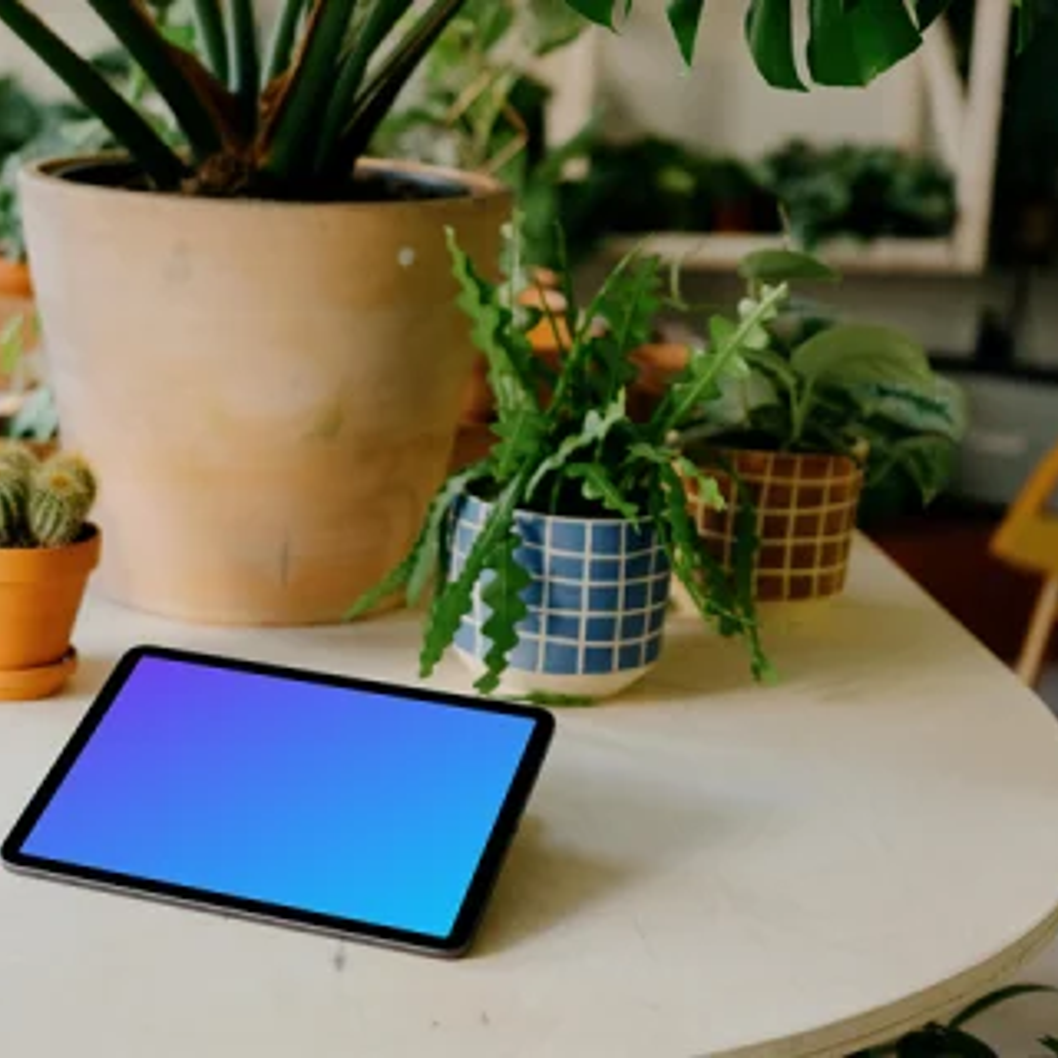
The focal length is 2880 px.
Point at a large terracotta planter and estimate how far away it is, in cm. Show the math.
Pixel: (256, 381)
Edge pixels: (206, 200), (319, 623)
Apparent size = √((319 − 206)² + (623 − 200)²) = 438 px
Physical size ≈ 27.3 cm
Distance = focal length × physical size / apparent size = 2880 × 27.3 / 438 = 179.5 cm
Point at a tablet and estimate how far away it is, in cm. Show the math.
Pixel: (289, 801)
Edge pixels: (44, 781), (520, 814)
Apparent size = √((520 − 44)² + (814 − 781)²) = 477 px
Physical size ≈ 24.9 cm
Distance = focal length × physical size / apparent size = 2880 × 24.9 / 477 = 150.3 cm
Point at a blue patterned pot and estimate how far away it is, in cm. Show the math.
Pixel: (573, 603)
Edge pixels: (451, 553), (659, 636)
Apparent size = √((659 − 451)² + (636 − 553)²) = 224 px
Physical size ≈ 13.1 cm
Distance = focal length × physical size / apparent size = 2880 × 13.1 / 224 = 168.4 cm
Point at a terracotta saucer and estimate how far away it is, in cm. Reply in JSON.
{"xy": [4, 679], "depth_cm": 168.1}
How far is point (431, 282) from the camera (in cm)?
178.5
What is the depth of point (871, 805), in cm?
159.0
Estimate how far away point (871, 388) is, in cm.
190.9
